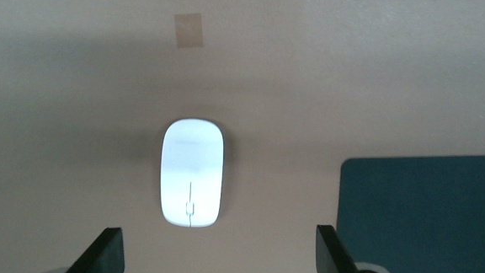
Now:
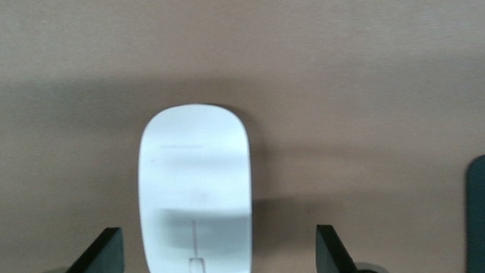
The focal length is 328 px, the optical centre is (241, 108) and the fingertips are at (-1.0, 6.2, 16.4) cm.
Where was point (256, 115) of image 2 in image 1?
[229, 126]
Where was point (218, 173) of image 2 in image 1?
[206, 157]
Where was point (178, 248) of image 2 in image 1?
[180, 196]
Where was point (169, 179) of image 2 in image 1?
[179, 159]
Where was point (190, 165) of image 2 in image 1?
[191, 152]
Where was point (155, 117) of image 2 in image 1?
[172, 124]
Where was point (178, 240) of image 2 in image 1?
[180, 191]
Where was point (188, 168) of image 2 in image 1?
[189, 153]
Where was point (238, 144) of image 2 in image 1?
[218, 144]
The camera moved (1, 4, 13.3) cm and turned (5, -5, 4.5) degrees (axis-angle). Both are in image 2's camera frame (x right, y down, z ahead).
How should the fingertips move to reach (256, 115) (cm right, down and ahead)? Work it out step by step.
Same point in image 1: (229, 126)
Lens distortion: small
With the camera's turn undone = (229, 126) rotated by (-5, 5, -4.5) degrees = (260, 155)
Disparity in y = 155 - 115 = 40 px
Pixels from centre = 155 - 108 = 47 px
Depth = (focal length × move down - pixels from centre × move ahead) / disparity = (328 × 4 - 47 × 13.3) / 40 = (1312 - 625.1) / 40 = 686.9 / 40 = 17.2 cm
Right of the camera = (x - centre x) × depth / focal length = (256 - 241) × 17.2 / 328 = 0.8 cm
Down from the camera = (y - centre y) × depth / focal length = (115 - 108) × 17.2 / 328 = 0.4 cm
Offset = (right, down, depth) - fingertips = (0.8, 0.4, 17.2) - (-1.0, 6.2, 16.4) = (1.8, -5.8, 0.8) cm
If I closed now, would that point be between the fingertips? no
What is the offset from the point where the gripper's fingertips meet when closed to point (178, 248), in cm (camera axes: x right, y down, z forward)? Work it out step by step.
Same point in image 1: (180, 196)
Lens distortion: small
With the camera's turn undone = (180, 196) rotated by (-5, 5, -4.5) degrees = (216, 230)
Disparity in x = 216 - 178 = 38 px
Pixels from centre = 216 - 241 = -25 px
Depth = (focal length × move right - pixels from centre × move ahead) / disparity = (328 × 1 - (-25) × 13.3) / 38 = (328 - (-332.5)) / 38 = 660.5 / 38 = 17.4 cm
Right of the camera = (x - centre x) × depth / focal length = (178 - 241) × 17.4 / 328 = -3.3 cm
Down from the camera = (y - centre y) × depth / focal length = (248 - 108) × 17.4 / 328 = 7.4 cm
Offset = (right, down, depth) - fingertips = (-3.3, 7.4, 17.4) - (-1.0, 6.2, 16.4) = (-2.3, 1.2, 1.0) cm
If I closed now, would that point be between the fingertips? maybe
